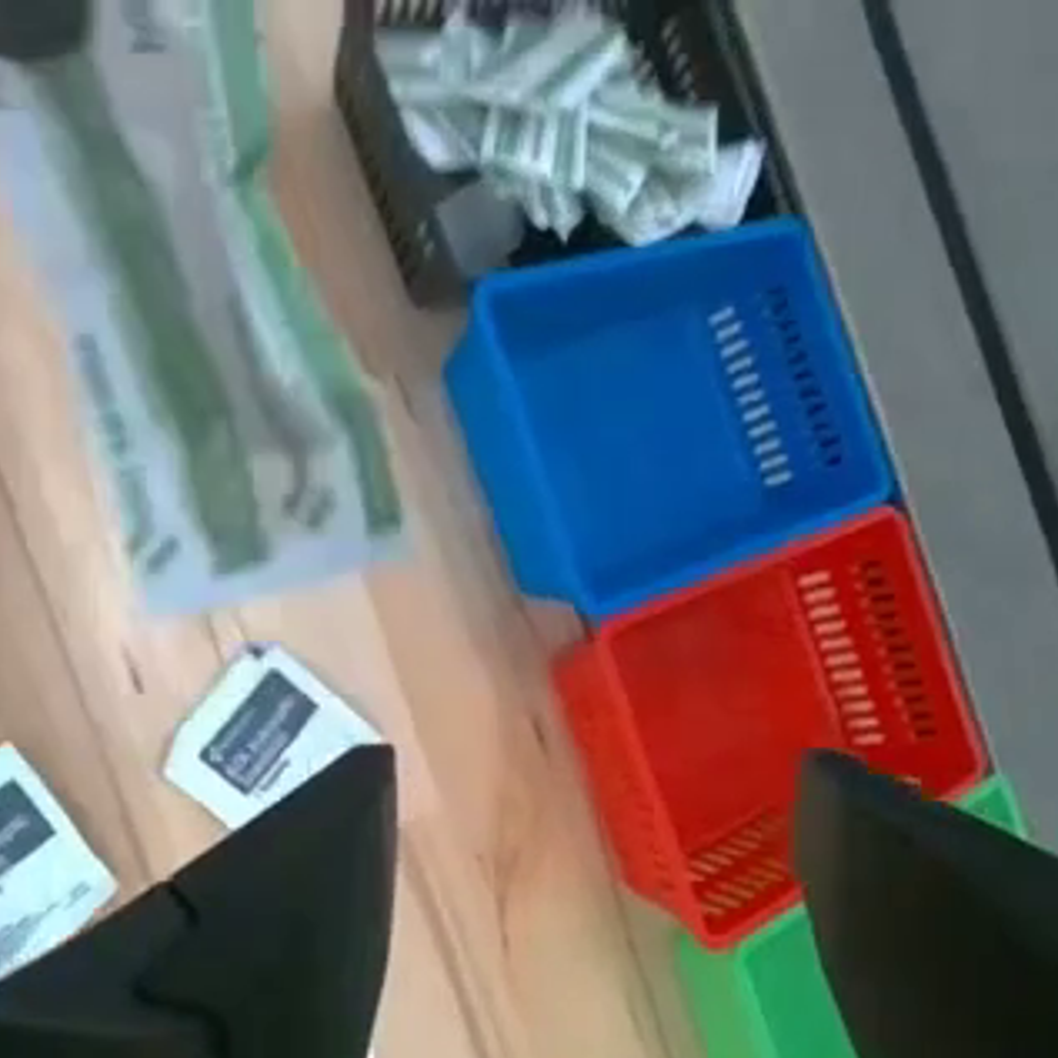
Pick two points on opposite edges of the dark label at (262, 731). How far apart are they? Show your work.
Physical size ≈ 3.5 cm
Edge pixels: (224, 778), (296, 691)
Apparent size = √((296 - 224)² + (778 - 691)²) = 113 px
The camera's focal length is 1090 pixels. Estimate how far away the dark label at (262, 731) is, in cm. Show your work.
Depth = focal length × physical size / apparent size = 1090 × 3.5 / 113 = 33.8 cm
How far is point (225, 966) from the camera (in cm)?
6.3
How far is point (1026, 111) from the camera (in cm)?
210.2
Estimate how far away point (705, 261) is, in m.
0.399
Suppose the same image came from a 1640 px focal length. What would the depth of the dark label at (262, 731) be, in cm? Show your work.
Depth = focal length × physical size / apparent size = 1640 × 3.5 / 113 = 50.8 cm
